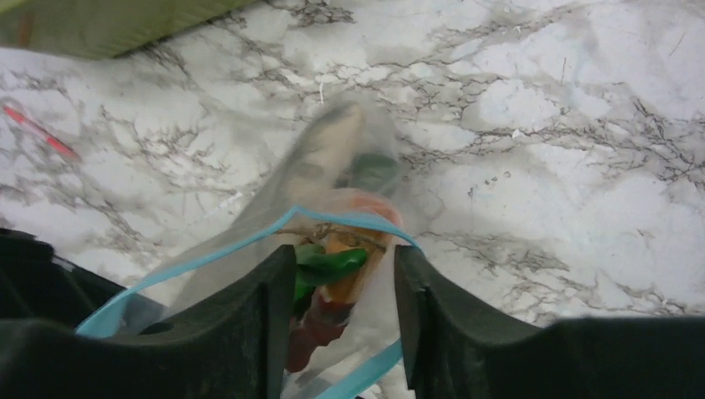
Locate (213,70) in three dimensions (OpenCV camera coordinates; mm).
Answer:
(-154, -142, 433)

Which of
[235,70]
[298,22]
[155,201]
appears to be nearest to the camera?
[298,22]

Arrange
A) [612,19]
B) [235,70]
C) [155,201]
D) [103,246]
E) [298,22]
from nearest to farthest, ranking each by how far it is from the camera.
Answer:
1. [612,19]
2. [298,22]
3. [235,70]
4. [155,201]
5. [103,246]

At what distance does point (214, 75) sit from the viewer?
1.423ft

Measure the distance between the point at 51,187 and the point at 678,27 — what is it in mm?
718

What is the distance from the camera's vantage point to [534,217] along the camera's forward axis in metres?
0.344

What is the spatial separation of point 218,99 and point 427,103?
23.2 cm

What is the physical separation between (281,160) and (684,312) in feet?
1.301

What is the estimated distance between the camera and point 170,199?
0.470 m

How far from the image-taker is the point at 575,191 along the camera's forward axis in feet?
1.086

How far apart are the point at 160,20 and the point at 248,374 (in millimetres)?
396

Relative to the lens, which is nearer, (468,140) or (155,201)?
(468,140)

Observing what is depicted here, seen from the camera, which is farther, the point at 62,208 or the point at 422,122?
the point at 62,208

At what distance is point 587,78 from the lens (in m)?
0.320

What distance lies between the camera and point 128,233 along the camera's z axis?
497mm

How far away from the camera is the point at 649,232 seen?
31.6 cm

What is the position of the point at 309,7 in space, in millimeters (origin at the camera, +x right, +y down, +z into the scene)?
(-43, -193, 391)

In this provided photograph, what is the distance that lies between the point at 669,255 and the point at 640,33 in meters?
0.185

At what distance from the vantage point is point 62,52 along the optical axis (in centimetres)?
40.3

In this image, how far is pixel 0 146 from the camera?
555mm

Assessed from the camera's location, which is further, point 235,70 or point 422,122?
point 235,70

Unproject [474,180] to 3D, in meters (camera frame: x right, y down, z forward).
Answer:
(0.114, -0.017, 0.358)

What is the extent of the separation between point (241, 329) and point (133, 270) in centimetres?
49.6
